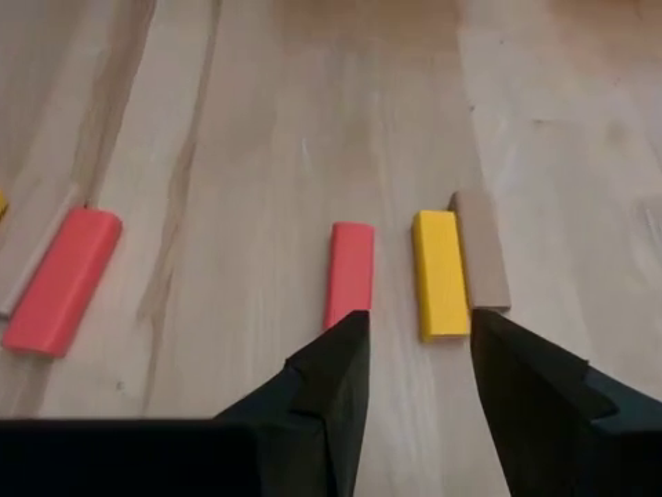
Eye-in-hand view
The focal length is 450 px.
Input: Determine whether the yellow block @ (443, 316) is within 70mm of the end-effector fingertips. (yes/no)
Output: No.
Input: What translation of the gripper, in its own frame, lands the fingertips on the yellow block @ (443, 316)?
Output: Right 22mm / down 59mm / forward 112mm.
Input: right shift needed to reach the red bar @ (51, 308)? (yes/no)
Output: No.
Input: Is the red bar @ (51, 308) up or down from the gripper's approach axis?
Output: Down.
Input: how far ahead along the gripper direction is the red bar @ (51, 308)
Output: 90mm.
